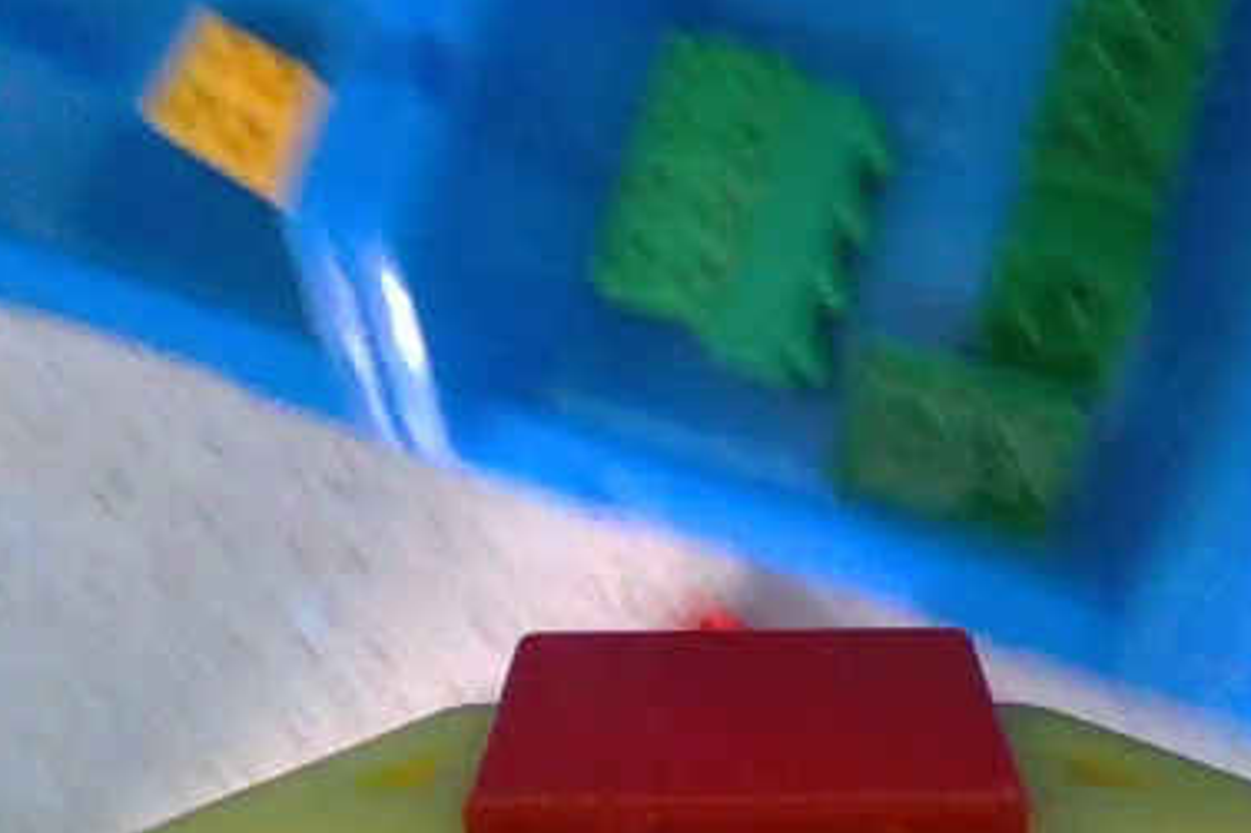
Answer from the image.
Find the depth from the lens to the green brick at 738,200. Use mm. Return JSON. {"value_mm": 290}
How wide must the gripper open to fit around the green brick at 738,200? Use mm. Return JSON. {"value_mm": 59}
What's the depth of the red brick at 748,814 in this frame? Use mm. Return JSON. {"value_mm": 70}
